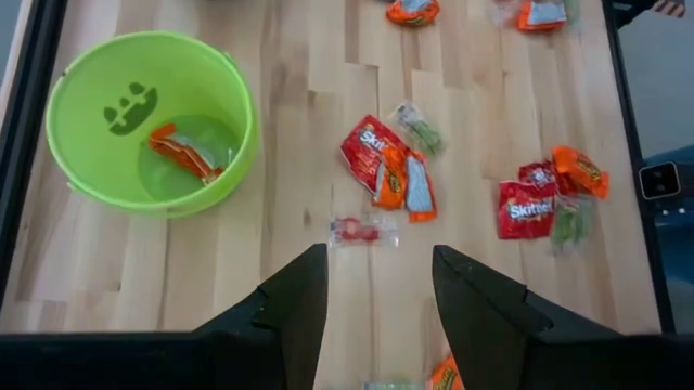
TCP centering move for the green bucket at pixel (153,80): left: 19.6 centimetres and up: 4.8 centimetres
the red packet at pixel (526,199) left or right of hand: right
side offset from the gripper to the orange candy packet at pixel (575,164): right: 27.5 centimetres
camera-to-red packet at pixel (526,199) distance: 42.4 centimetres
